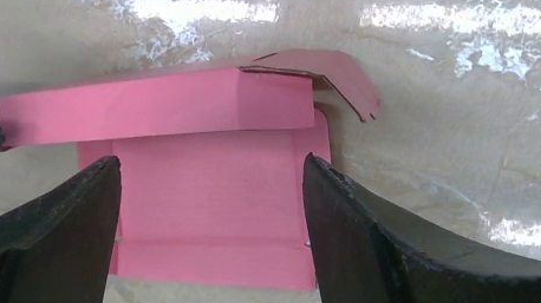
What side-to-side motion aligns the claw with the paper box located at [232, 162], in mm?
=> Right by 12 millimetres
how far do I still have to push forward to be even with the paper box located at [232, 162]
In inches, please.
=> Roughly 2.5 inches
